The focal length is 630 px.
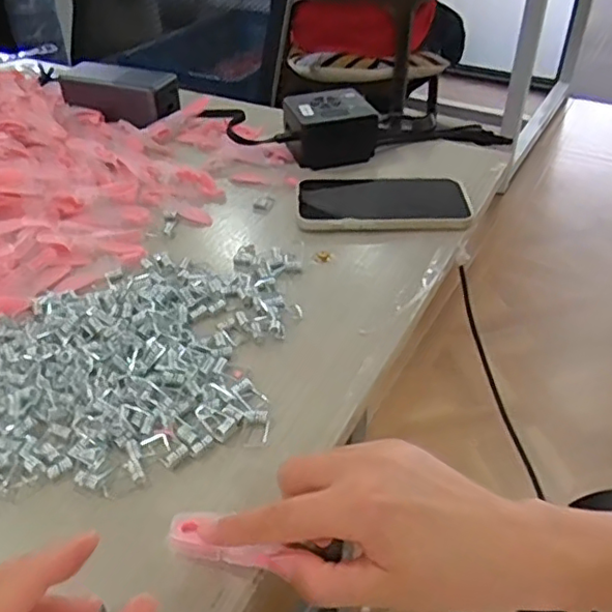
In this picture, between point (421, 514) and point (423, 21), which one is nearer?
point (421, 514)

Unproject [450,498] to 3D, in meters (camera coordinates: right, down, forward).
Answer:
(0.064, 0.086, 0.288)

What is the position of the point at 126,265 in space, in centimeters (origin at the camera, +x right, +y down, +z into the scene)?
(-13.6, -3.1, 47.3)

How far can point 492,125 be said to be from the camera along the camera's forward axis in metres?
2.202

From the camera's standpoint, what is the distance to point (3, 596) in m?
0.187

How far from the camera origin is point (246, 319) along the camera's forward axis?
430 millimetres

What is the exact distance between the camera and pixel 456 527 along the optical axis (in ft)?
0.910

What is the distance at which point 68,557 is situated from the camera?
203 millimetres

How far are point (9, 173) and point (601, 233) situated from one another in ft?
5.403

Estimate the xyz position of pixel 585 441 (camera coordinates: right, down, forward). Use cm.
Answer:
(59.4, 28.8, 138.4)

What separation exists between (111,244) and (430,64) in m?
1.244

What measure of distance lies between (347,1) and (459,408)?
91.0cm

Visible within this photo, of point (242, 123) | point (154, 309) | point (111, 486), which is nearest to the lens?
point (111, 486)

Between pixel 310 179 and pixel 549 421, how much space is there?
3.459 ft

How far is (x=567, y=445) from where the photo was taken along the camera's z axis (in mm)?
1368

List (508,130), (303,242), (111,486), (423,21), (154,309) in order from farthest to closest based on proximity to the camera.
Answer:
(508,130), (423,21), (303,242), (154,309), (111,486)

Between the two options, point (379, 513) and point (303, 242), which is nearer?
point (379, 513)

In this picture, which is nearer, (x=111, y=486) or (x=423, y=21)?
(x=111, y=486)

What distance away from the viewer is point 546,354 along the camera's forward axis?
59.73 inches

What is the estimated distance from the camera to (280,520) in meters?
0.282

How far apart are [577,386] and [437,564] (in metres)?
1.322

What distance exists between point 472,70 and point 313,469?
7.527 ft

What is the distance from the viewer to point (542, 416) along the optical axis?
140.9cm
